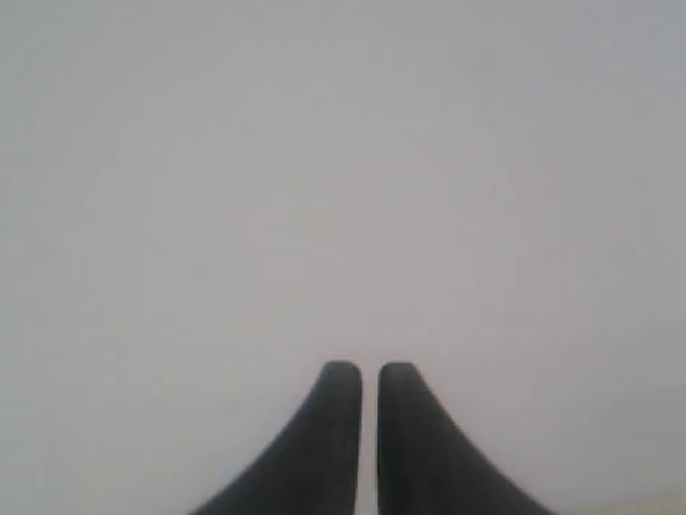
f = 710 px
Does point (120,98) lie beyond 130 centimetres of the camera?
no
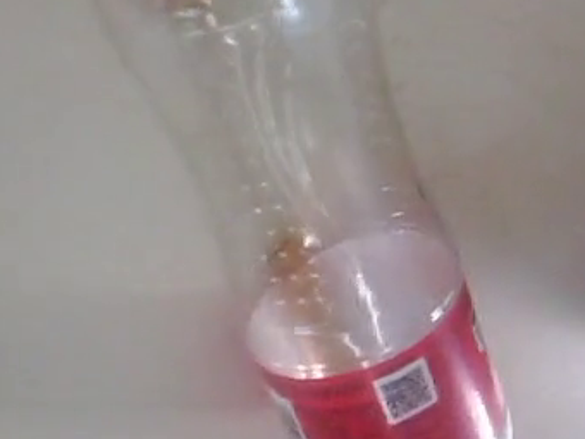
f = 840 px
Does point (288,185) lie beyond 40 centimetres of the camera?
no
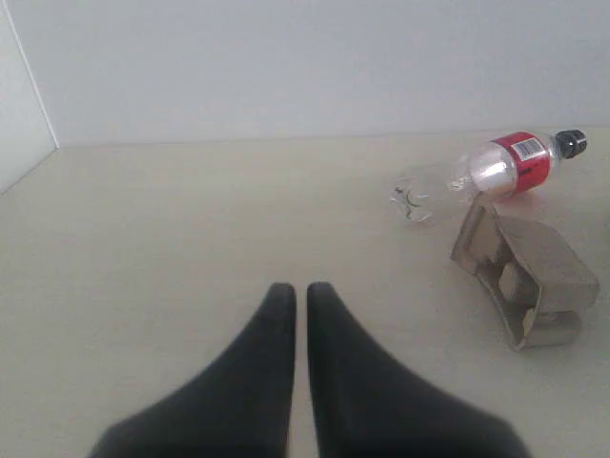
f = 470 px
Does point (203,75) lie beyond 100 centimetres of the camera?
no
